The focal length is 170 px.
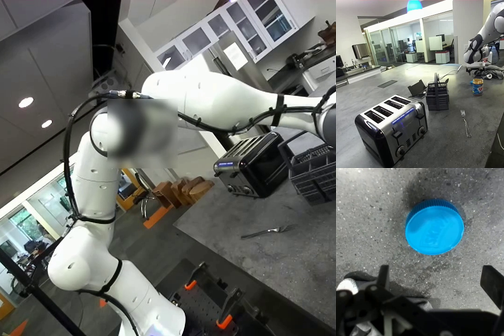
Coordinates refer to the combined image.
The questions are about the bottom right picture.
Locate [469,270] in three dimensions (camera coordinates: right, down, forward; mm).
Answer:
(78, 29, 284)

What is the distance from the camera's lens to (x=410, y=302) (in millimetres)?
93

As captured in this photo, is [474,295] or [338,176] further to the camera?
[474,295]

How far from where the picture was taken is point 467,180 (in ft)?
0.64

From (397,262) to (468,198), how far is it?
133 mm

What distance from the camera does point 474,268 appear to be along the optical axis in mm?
282

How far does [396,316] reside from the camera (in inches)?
3.33

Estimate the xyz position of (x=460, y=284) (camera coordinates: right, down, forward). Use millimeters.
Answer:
(69, 57, 305)

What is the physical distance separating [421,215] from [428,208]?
11 mm

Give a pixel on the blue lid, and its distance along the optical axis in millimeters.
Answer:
(435,229), 212 millimeters

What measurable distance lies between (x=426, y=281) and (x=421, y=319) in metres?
0.22

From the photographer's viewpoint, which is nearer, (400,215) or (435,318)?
(435,318)

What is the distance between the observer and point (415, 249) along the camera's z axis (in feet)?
0.74

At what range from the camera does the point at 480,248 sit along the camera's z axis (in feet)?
0.84

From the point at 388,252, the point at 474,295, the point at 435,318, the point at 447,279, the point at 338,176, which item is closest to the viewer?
the point at 435,318

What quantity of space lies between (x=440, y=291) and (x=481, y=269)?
81mm

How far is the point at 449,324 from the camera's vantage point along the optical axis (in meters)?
0.09

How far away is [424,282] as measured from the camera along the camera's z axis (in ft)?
0.97
